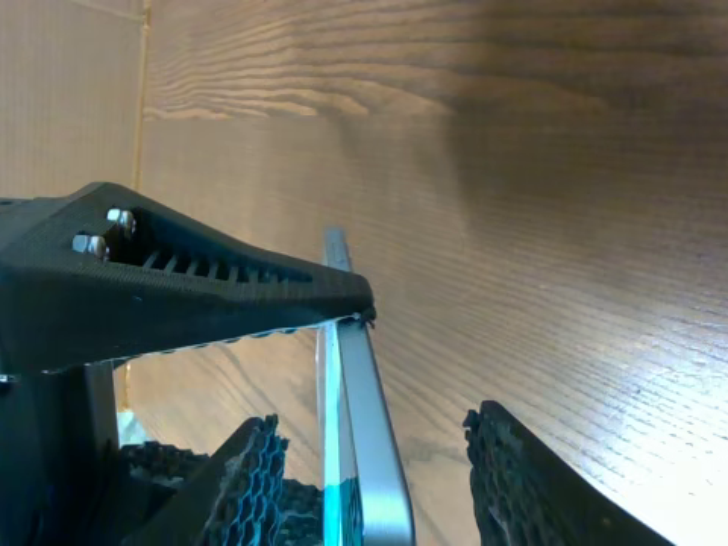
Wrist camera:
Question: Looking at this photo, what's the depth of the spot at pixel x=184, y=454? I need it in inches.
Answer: I'd say 6.6 inches.

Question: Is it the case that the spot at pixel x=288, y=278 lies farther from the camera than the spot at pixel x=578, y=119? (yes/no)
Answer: No

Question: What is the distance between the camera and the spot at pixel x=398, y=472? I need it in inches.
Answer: 2.9 inches, roughly.

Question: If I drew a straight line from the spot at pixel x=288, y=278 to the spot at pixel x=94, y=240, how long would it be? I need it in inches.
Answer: That's roughly 1.7 inches.

